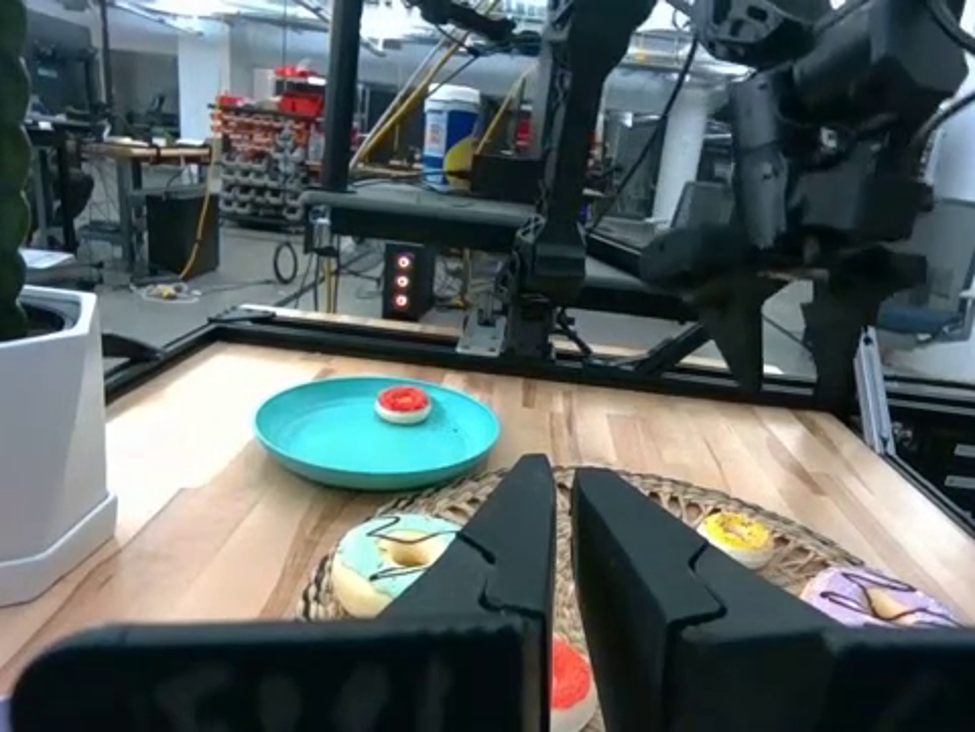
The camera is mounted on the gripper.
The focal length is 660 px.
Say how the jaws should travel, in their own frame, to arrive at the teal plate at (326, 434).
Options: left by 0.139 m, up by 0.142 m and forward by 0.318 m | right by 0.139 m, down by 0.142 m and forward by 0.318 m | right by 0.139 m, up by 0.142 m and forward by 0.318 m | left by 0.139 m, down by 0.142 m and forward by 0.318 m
left by 0.139 m, down by 0.142 m and forward by 0.318 m
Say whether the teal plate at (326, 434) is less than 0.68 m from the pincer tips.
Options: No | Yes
Yes
